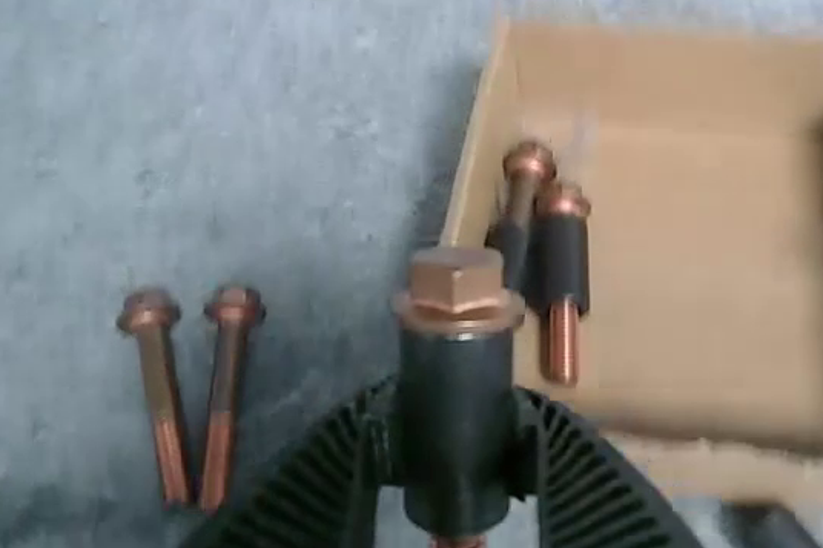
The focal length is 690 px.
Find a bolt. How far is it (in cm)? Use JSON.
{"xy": [149, 312], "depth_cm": 24.7}
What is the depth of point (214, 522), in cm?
8.6
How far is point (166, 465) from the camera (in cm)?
22.4
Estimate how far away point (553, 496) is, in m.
0.097
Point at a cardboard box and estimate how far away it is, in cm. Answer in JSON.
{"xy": [757, 353], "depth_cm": 24.0}
